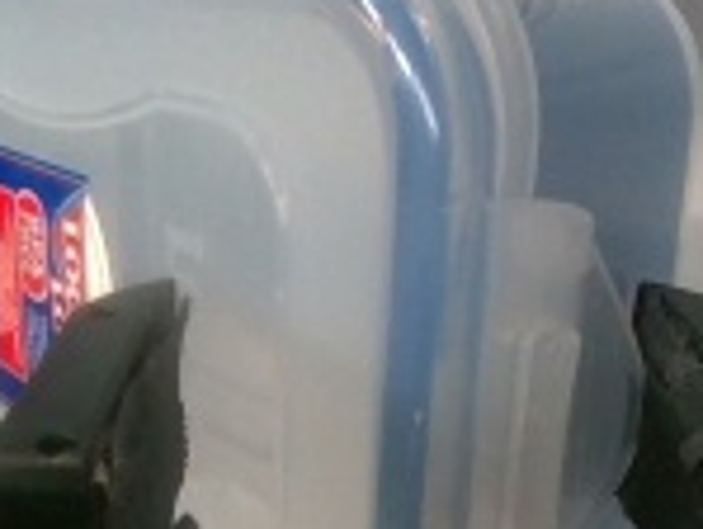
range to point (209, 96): 3.6 inches
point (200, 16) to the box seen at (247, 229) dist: 0.7 inches
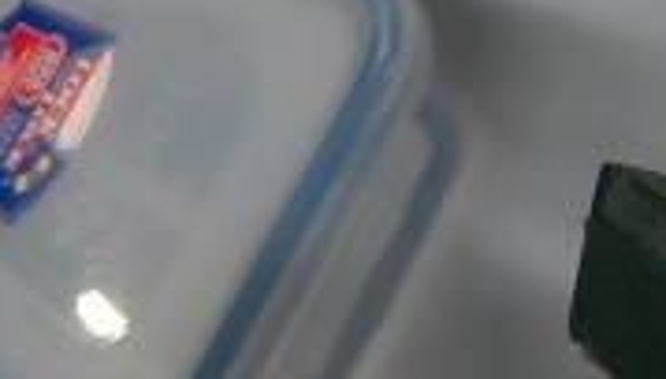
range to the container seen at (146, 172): 4.7 inches
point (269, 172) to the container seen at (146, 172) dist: 0.8 inches
